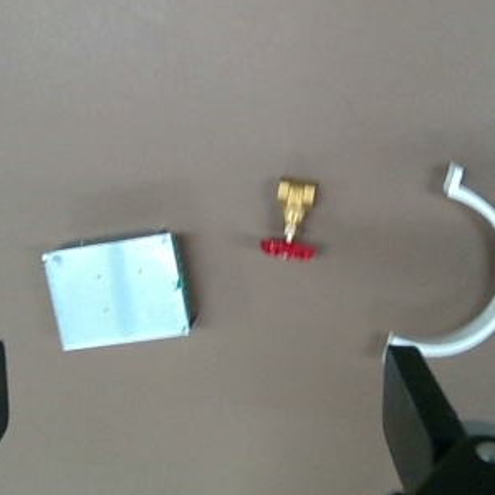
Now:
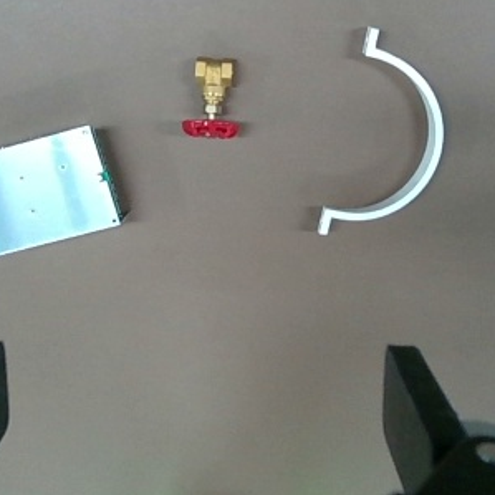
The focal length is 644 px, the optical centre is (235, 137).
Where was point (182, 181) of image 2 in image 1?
[253, 293]
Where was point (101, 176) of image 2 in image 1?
[176, 284]
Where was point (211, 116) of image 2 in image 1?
[289, 237]
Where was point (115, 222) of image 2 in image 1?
[183, 330]
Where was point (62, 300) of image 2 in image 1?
[121, 396]
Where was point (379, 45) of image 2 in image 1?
[462, 185]
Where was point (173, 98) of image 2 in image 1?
[252, 213]
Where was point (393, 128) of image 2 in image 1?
[467, 264]
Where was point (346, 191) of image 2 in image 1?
[414, 320]
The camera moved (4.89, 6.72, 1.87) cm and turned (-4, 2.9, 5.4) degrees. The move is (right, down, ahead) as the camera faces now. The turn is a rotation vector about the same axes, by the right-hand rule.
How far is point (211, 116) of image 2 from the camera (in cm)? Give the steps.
In image 1: (289, 237)
Lens distortion: small
Without the rotation = (289, 237) rotated by (4, -2.9, -5.4) degrees = (263, 187)
Parallax in y = 187 - 116 = 71 px
Pixels from centre = 187 - 137 = 50 px
Depth = (focal length * move down - pixels from centre * move ahead) / parallax = (644 * 6.72 - 50 * 1.87) / 71 = (4327.68 - 93.5) / 71 = 4234.18 / 71 = 59.6 cm
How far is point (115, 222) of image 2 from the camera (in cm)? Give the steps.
In image 1: (183, 330)
Lens distortion: small
Without the rotation = (183, 330) rotated by (4, -2.9, -5.4) degrees = (167, 288)
Parallax in y = 288 - 222 = 66 px
Pixels from centre = 288 - 137 = 151 px
Depth = (focal length * move down - pixels from centre * move ahead) / parallax = (644 * 6.72 - 151 * 1.87) / 66 = (4327.68 - 282.37) / 66 = 4045.31 / 66 = 61.3 cm
